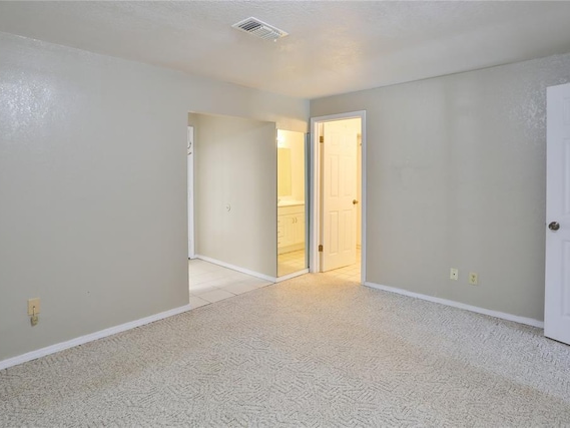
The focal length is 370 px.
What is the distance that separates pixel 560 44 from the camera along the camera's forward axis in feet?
8.86

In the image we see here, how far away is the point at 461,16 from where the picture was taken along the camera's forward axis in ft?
7.37

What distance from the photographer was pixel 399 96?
3.89 metres

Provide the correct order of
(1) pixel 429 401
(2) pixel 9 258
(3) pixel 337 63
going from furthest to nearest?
(3) pixel 337 63 → (2) pixel 9 258 → (1) pixel 429 401

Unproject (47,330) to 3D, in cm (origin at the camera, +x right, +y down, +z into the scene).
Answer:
(-172, 84, 272)

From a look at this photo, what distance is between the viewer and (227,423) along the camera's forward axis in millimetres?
1922

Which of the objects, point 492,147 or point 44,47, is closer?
point 44,47

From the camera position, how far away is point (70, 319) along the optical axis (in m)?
2.83

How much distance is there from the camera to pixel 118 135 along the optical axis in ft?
9.96

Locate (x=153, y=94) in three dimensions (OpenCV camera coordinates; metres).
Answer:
(-1.13, -1.03, 3.23)

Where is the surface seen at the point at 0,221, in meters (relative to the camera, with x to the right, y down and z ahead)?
(-1.88, 0.05, 2.49)

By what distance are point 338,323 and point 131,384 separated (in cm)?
169

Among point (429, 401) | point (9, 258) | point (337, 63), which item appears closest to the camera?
point (429, 401)

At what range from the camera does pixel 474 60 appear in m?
3.09

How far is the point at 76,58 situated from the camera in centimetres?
278

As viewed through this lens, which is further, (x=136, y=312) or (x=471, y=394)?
(x=136, y=312)

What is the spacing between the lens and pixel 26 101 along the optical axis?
257 centimetres

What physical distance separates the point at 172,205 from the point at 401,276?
2.50m

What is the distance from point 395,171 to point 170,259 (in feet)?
8.12

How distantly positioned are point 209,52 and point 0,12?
4.19ft

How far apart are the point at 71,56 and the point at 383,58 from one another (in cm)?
240

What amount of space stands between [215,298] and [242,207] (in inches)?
54.0

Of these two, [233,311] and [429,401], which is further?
[233,311]
